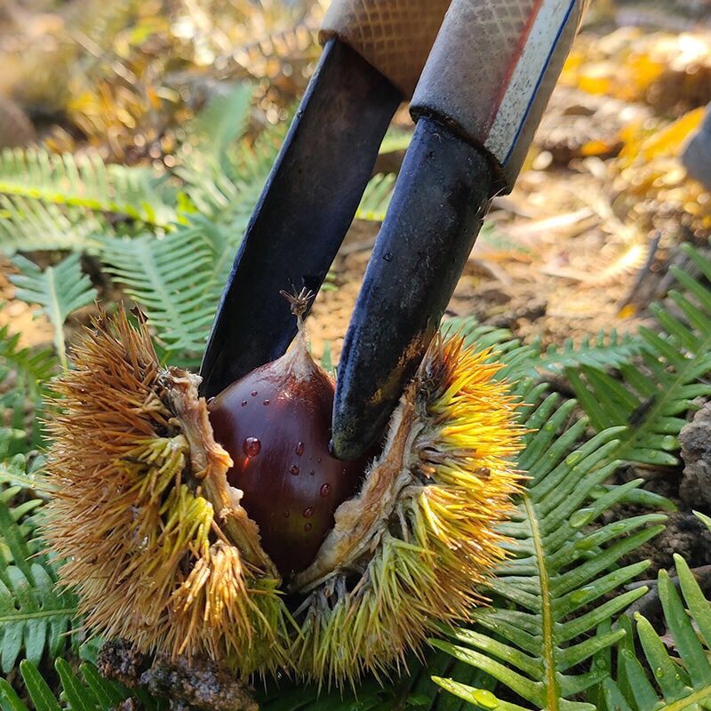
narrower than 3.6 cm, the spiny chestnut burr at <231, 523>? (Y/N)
N

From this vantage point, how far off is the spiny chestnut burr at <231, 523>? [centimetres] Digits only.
16.7

